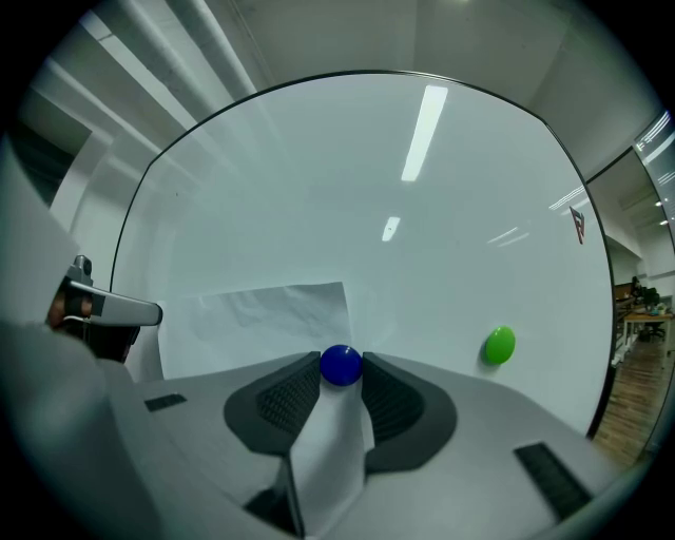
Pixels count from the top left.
- Guess how far the blue magnet near column 341, row 366 is from the lens. No need to be exact.
- 4in
- How far back from the lens is the surface at column 375, row 170?
[1] 5in [2] 3in [3] 1in
- 1
- Give the depth of the surface at column 481, row 306 relative to the camera.
[1] 8in [2] 4in
- 2
- Is the surface at column 348, row 306 nearer to the camera than the surface at column 262, row 200, or the other way round?
[1] the surface at column 348, row 306 [2] the surface at column 262, row 200
- 1
- Camera distance of the surface at column 232, row 257?
[1] 2in [2] 5in [3] 1in
- 2
- Camera distance of the surface at column 242, row 280?
[1] 5in [2] 3in
- 1
